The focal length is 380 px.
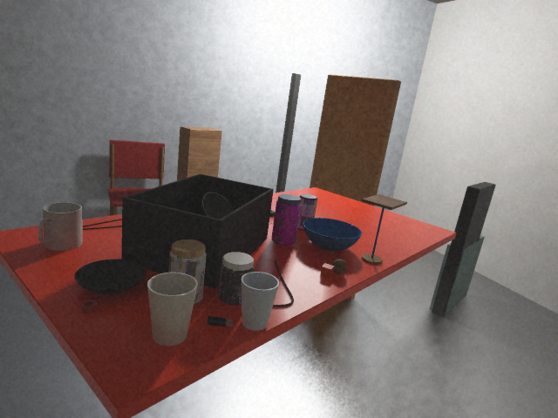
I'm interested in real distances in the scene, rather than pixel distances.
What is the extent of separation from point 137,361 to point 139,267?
0.964 feet

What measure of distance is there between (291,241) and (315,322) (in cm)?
138.7

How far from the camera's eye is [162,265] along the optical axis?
2.999ft

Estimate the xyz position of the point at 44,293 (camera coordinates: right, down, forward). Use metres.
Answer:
(-0.481, 0.175, 0.775)

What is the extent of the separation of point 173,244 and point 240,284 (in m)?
0.16

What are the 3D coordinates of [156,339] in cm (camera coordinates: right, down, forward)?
(-21.9, 23.3, 67.4)

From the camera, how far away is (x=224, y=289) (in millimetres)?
819

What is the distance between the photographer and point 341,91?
2571 millimetres

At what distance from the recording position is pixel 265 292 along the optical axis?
0.72 metres

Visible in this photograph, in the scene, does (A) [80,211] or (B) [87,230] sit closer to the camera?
(A) [80,211]

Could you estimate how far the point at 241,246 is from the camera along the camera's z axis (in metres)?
1.01

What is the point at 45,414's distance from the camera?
152.9cm

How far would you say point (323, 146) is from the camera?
8.956 feet

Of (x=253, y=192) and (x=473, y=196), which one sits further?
(x=473, y=196)

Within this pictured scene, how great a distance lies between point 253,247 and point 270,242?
0.363 feet

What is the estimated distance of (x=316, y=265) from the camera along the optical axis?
1091 millimetres

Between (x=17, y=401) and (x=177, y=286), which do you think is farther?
(x=17, y=401)

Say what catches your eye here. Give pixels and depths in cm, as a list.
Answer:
- jar (233, 276): 80.3 cm
- bowl (331, 231): 131.4 cm
- cup (257, 299): 72.1 cm
